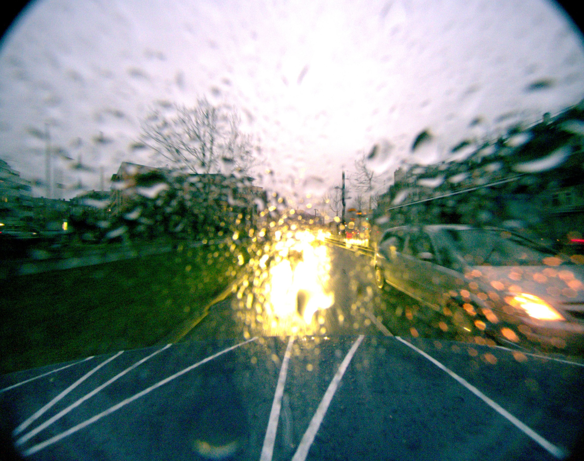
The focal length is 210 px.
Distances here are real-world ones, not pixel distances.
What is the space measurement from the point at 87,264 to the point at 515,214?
48.4 ft

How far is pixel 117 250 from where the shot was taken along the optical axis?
44.8 feet

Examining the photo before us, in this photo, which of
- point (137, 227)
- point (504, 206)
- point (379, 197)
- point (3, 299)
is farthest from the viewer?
point (379, 197)

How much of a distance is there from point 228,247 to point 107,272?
10.5m

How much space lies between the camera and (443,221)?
7566 mm

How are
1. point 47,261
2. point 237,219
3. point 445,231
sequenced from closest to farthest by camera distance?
point 445,231 < point 47,261 < point 237,219

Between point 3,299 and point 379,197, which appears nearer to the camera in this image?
point 3,299

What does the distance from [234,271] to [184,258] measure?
15.2ft

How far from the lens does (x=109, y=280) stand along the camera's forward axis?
609 centimetres

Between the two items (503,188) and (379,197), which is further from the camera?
(379,197)

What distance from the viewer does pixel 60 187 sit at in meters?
8.98

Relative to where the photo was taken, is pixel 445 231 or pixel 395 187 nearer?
pixel 445 231

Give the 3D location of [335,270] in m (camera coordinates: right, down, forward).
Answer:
(1.77, 1.57, 8.61)

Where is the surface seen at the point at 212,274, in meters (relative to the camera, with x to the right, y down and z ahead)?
(-2.88, 1.47, 7.31)

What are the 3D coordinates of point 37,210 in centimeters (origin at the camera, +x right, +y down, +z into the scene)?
(-1789, -154, 1437)

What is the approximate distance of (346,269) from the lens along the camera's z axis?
8.70 m

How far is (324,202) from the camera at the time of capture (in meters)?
27.6

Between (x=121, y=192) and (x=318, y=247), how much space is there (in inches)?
2373

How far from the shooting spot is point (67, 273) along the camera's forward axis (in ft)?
21.9

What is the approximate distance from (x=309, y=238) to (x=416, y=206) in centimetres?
1693

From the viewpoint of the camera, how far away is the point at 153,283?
6.05m

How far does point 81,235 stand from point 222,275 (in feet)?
63.6

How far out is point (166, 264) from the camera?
9.14 meters
